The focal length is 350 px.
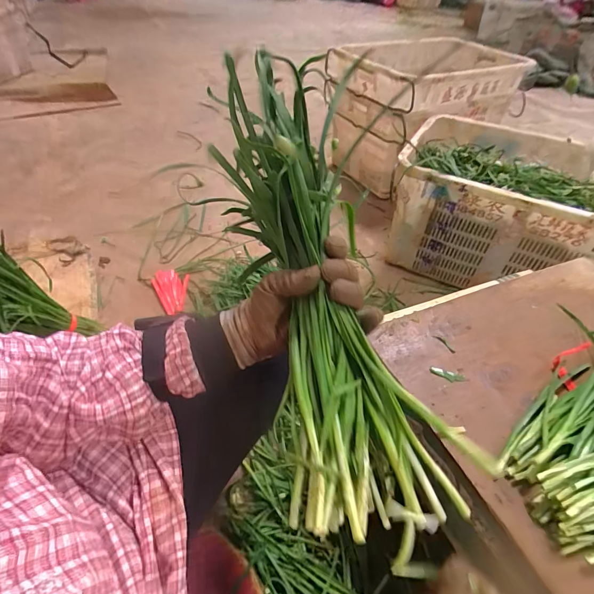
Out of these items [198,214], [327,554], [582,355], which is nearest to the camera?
[582,355]

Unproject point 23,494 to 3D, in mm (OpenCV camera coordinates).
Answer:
(-172, 124, 222)

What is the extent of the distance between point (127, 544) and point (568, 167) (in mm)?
1381

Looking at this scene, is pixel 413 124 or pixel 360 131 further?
pixel 360 131

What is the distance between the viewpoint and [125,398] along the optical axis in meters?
0.31

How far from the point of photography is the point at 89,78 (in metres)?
2.20

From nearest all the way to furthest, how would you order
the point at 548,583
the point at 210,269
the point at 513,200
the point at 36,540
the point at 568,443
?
1. the point at 36,540
2. the point at 548,583
3. the point at 568,443
4. the point at 513,200
5. the point at 210,269

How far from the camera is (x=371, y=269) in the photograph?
118.3 centimetres

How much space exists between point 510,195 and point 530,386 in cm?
57.9

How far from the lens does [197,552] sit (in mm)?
451

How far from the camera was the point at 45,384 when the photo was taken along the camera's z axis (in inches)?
11.55

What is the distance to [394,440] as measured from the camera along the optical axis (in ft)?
0.86

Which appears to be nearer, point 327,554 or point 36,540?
point 36,540

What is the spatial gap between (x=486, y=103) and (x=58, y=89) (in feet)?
6.52

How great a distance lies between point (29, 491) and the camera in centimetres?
22.7

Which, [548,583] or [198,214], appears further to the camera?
[198,214]

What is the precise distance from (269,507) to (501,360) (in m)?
0.47

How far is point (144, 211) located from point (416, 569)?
1.33 m

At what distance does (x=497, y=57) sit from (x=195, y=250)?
1.55 meters

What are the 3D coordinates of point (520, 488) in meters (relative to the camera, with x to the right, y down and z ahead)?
(0.222, 0.190, 0.352)

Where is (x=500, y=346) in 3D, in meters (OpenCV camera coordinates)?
(0.280, 0.068, 0.486)

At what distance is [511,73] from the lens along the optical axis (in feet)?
4.19

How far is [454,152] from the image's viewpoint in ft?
3.42
